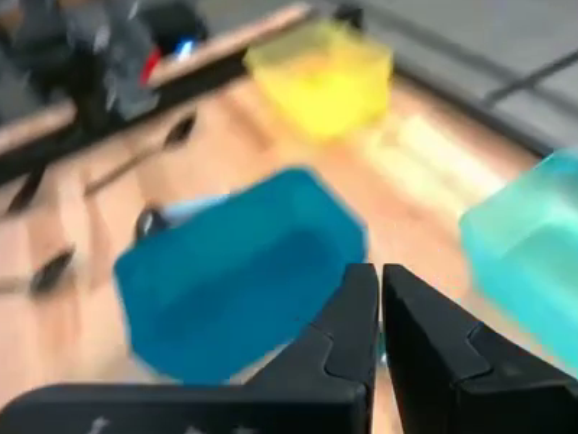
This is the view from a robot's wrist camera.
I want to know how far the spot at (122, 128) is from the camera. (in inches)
It's 23.5 inches away.
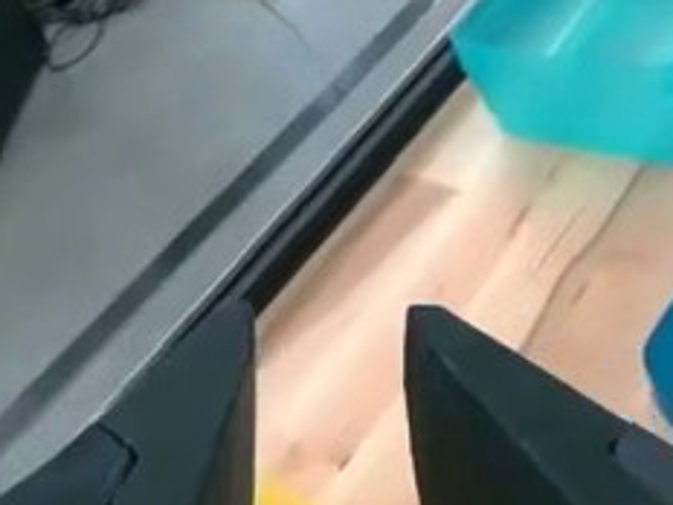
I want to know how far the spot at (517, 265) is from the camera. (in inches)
It's 17.9 inches away.
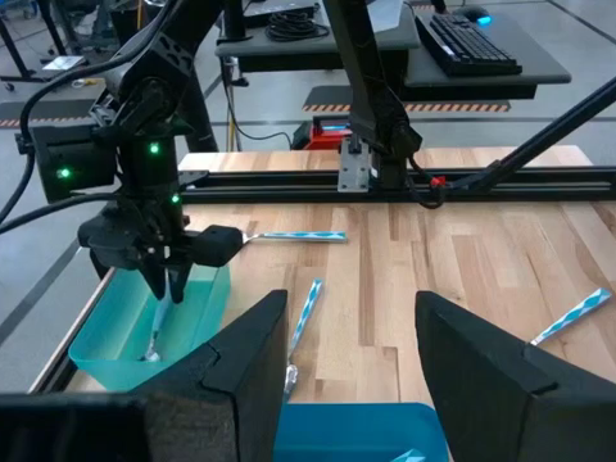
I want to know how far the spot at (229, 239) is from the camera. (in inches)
It's 17.8 inches away.
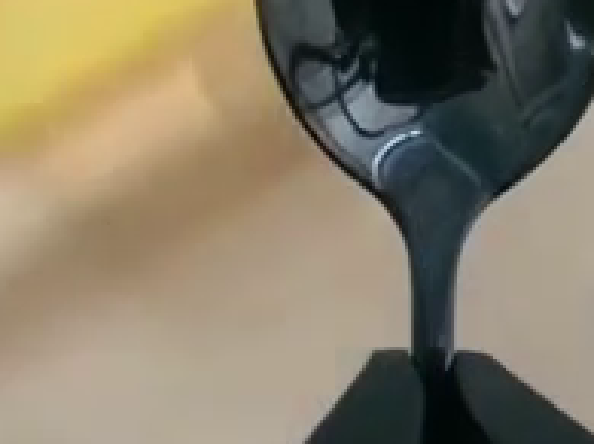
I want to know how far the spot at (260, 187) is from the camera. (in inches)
It's 11.1 inches away.
